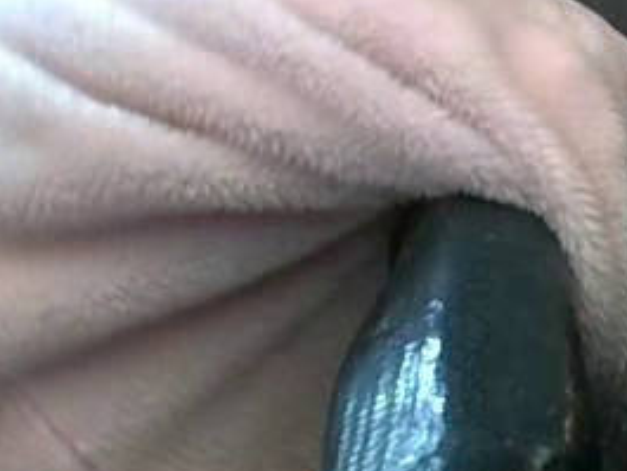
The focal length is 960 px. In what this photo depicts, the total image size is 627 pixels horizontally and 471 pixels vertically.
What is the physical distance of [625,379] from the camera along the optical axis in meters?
0.066

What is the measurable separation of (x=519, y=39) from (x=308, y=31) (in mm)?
18

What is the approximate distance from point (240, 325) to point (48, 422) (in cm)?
1.9

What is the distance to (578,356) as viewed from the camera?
2.41 inches

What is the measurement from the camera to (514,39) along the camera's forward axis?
0.252 ft

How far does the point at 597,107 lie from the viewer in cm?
7.4

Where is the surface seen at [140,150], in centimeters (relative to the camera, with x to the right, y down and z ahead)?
(-1.4, -0.7, 7.9)

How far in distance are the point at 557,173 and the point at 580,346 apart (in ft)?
0.041

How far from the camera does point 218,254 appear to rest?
3.19 inches

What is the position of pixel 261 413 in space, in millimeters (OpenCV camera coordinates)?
(-4, 16, 88)

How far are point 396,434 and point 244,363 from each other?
0.030 meters

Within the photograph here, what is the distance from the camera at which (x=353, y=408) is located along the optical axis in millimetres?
62

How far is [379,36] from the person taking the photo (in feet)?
0.250

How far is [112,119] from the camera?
0.081 metres

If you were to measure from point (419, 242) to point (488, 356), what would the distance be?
0.041ft

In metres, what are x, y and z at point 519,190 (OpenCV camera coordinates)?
(0.015, -0.003, 0.069)

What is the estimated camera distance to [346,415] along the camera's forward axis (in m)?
0.062
